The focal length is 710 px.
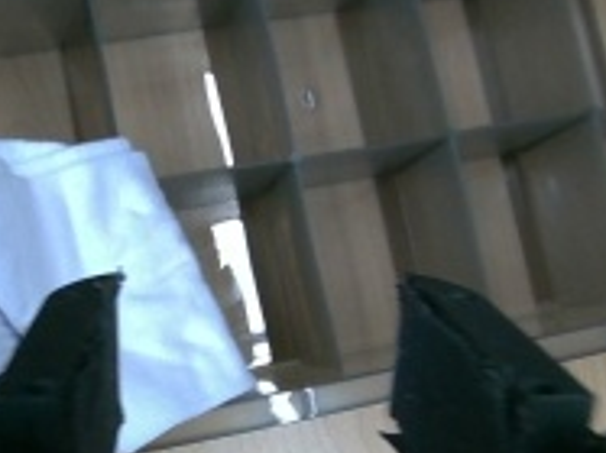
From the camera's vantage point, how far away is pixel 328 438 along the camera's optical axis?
28.0cm

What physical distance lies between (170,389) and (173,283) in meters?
0.03

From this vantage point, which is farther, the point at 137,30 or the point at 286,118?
the point at 137,30

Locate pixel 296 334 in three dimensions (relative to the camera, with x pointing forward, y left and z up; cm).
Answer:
(28.3, 0.3, -4.4)

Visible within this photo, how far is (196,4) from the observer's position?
0.28m

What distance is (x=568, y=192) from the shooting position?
0.981 ft

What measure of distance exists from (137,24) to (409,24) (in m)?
0.10

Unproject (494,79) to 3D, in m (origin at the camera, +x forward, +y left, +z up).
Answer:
(0.328, -0.081, 0.063)

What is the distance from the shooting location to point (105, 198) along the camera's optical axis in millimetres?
198

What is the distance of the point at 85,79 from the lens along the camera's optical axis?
0.919 ft

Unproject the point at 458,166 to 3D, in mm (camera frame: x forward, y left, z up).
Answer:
(262, -54, 21)

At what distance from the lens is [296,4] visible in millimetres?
298

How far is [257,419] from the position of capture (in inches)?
7.83

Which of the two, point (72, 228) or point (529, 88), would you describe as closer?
point (72, 228)

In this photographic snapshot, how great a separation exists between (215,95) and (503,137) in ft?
0.38

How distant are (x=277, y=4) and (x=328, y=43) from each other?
0.100ft

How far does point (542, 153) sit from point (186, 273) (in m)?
0.17

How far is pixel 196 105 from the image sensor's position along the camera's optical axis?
29.1cm

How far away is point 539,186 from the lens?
0.31m

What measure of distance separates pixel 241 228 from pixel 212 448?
8.9 cm

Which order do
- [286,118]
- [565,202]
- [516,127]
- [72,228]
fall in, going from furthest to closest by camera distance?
1. [565,202]
2. [516,127]
3. [286,118]
4. [72,228]

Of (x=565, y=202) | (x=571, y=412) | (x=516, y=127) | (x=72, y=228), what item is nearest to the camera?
(x=571, y=412)

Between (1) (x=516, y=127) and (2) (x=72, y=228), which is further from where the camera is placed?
(1) (x=516, y=127)
